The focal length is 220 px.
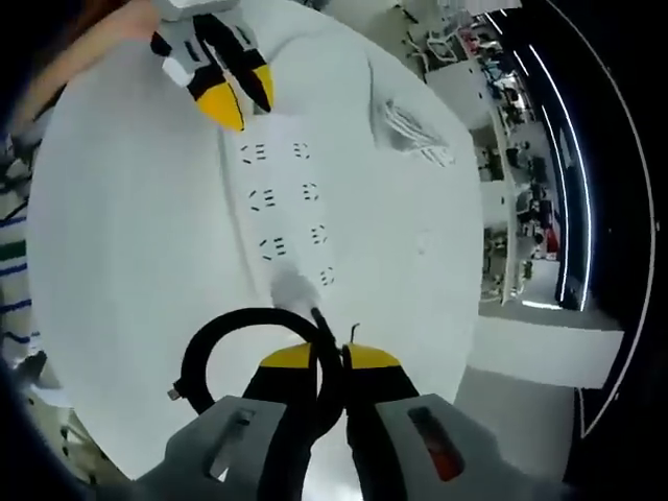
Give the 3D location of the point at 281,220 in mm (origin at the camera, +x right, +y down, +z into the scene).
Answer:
(-54, -32, 230)

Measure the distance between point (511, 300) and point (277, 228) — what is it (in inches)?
120.36

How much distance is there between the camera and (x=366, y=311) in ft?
1.057

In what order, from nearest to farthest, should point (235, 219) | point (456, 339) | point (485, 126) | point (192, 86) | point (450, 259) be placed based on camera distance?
point (192, 86) → point (235, 219) → point (450, 259) → point (456, 339) → point (485, 126)

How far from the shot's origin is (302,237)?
24.7 centimetres

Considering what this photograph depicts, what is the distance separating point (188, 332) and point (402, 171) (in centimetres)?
40.3

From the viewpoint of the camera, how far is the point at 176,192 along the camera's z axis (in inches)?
6.29

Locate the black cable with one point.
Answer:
[224,339]

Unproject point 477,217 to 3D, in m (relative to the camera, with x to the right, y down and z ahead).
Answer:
(0.576, -0.131, 0.732)

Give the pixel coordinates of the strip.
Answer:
(282, 198)

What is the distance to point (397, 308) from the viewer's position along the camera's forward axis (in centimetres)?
37.7

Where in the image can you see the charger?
(191, 360)

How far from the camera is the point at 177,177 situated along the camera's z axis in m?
0.159

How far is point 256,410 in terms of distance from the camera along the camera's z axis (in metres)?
0.054

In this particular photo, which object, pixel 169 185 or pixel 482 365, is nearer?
pixel 169 185

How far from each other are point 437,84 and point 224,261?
112.28 inches

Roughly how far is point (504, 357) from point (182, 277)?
9.058ft

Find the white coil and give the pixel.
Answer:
(418, 130)

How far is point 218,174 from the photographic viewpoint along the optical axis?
0.184m

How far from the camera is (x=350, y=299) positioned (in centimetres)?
29.7

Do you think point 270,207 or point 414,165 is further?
point 414,165
